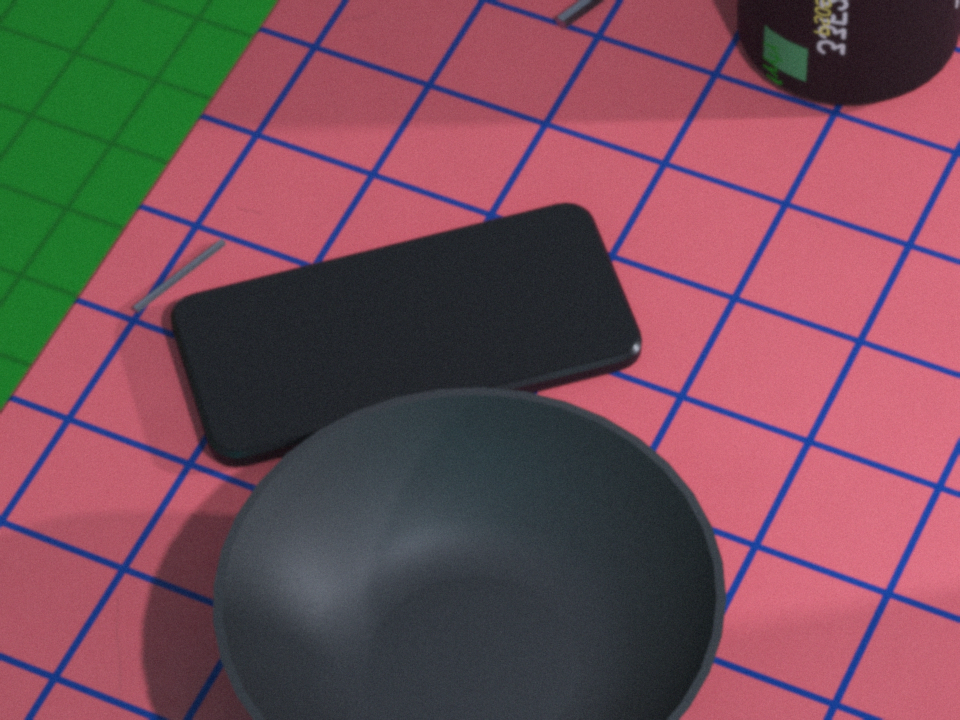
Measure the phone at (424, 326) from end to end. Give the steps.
Real size ~ 14.9 cm
Edges: (190, 386), (618, 278)
Size in pixels = sqrt((618 - 190)**2 + (386 - 278)**2) = 441 px
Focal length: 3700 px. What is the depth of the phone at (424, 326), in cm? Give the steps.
Depth = focal length * real size / size in pixels = 3700 * 14.9 / 441 = 125.0 cm
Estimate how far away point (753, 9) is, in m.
1.29
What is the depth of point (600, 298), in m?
1.25
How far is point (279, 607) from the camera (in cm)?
115.9
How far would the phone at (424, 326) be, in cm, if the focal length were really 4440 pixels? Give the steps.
Depth = focal length * real size / size in pixels = 4440 * 14.9 / 441 = 150.0 cm
